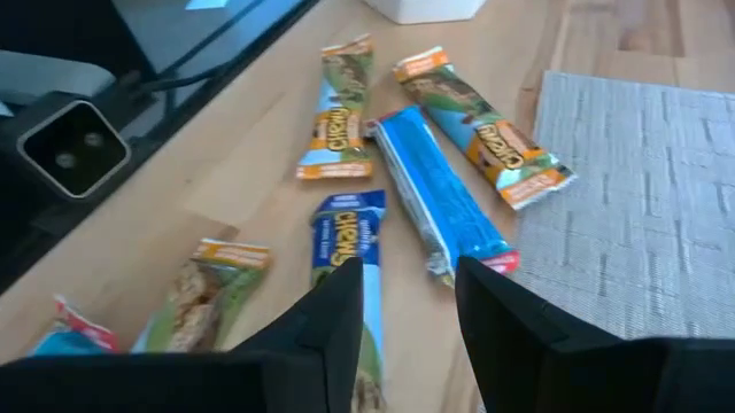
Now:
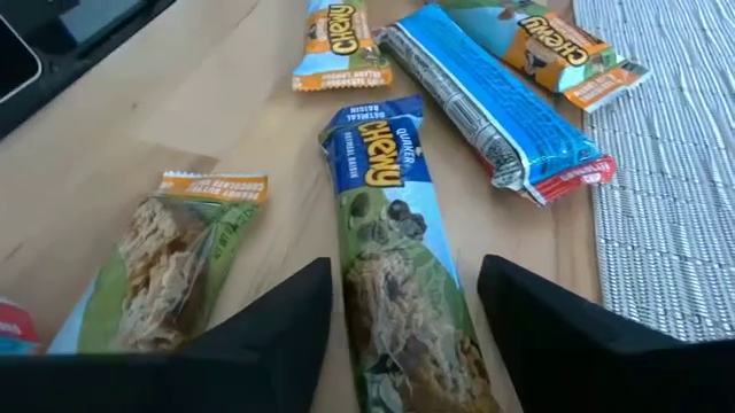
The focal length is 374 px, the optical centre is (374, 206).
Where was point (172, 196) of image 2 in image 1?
[205, 259]
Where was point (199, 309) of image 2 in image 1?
[213, 343]
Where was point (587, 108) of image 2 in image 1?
[515, 206]
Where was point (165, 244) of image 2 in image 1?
[196, 298]
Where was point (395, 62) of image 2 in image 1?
[379, 153]
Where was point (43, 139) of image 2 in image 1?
[126, 206]
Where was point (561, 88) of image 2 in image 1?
[498, 187]
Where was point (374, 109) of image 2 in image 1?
[352, 198]
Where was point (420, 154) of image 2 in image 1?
[375, 241]
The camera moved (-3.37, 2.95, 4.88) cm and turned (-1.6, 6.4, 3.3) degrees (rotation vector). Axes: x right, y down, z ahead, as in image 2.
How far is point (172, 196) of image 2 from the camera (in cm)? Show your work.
Match in image 1: (205, 259)
Lens distortion: small
Without the rotation = (205, 259) rotated by (1.6, -6.4, -3.3) degrees = (156, 263)
Shift in y = 263 - 196 = 67 px
Pixels from centre = 263 - 206 = 57 px
Depth = (focal length · move down - pixels from centre · move ahead) / shift = (374 · 2.95 - 57 · 4.88) / 67 = (1103.3 - 278.16) / 67 = 825.14 / 67 = 12.3 cm
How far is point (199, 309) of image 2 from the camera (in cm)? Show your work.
Match in image 1: (213, 343)
Lens distortion: small
Without the rotation = (213, 343) rotated by (1.6, -6.4, -3.3) degrees = (171, 349)
Shift in y = 349 - 309 = 40 px
Pixels from centre = 349 - 206 = 143 px
Depth = (focal length · move down - pixels from centre · move ahead) / shift = (374 · 2.95 - 143 · 4.88) / 40 = (1103.3 - 697.84) / 40 = 405.46 / 40 = 10.1 cm
